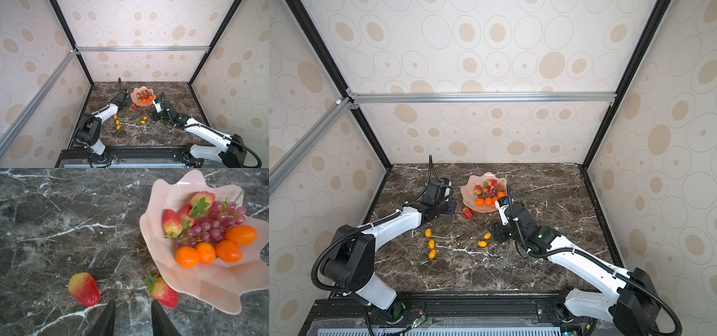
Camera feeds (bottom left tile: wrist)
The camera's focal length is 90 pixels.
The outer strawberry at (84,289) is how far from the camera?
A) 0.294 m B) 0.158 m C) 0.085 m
B
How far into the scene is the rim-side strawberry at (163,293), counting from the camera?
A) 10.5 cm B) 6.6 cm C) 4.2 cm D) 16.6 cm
D
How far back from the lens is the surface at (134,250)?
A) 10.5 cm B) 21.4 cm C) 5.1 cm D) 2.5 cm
B
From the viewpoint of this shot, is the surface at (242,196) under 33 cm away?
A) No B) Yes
B
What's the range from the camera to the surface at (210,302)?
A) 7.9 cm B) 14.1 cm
B
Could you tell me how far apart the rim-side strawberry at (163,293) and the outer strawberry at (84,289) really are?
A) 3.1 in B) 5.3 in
B
